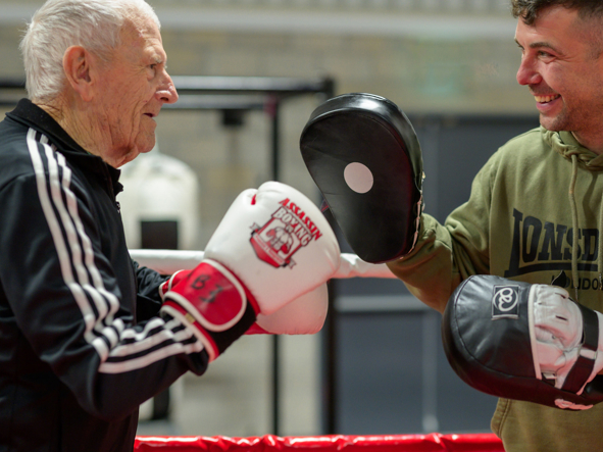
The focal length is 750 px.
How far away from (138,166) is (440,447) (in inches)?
103

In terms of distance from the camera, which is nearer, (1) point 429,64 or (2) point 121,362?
(2) point 121,362

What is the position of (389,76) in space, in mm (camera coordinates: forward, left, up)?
(4744, -557, 952)

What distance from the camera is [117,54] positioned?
1.14 m

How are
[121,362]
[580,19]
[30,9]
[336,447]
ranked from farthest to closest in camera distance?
[30,9]
[336,447]
[580,19]
[121,362]

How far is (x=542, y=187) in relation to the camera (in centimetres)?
136

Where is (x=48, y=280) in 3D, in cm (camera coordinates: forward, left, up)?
(95, 31, -7)

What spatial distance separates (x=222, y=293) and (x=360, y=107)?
0.39 m

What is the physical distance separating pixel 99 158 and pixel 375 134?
1.39 ft

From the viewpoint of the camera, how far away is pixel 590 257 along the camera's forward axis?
1.28 metres

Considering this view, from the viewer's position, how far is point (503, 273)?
4.51 feet

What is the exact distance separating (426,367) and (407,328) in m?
0.28

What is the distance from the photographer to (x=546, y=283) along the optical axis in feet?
4.39

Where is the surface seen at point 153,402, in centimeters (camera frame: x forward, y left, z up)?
(367, 71, -85)

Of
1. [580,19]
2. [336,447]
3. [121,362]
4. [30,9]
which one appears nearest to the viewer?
[121,362]

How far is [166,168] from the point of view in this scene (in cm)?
389

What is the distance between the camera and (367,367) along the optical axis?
4782 mm

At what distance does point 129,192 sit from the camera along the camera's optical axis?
3.75 metres

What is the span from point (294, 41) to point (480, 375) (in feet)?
12.6

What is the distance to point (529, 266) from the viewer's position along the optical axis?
4.39ft

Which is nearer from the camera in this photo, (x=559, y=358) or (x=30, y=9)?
(x=559, y=358)

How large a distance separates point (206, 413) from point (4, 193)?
3.77 m

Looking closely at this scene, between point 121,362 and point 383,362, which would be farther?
point 383,362
